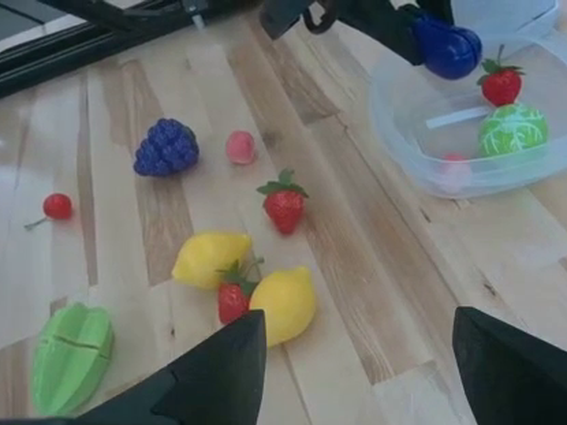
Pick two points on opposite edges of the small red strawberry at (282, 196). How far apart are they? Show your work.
Physical size ≈ 3.8 cm
Edge pixels: (273, 181), (298, 222)
Size in the image = √((298 - 273)² + (222 - 181)²) = 48 px
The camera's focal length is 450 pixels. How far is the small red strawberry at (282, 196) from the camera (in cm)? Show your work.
Depth = focal length · physical size / size in the image = 450 · 3.8 / 48 = 35.6 cm
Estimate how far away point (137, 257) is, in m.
0.386
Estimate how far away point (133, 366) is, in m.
0.326
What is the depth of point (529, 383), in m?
0.074
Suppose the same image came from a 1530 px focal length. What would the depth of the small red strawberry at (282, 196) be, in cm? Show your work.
Depth = focal length · physical size / size in the image = 1530 · 3.8 / 48 = 121.1 cm
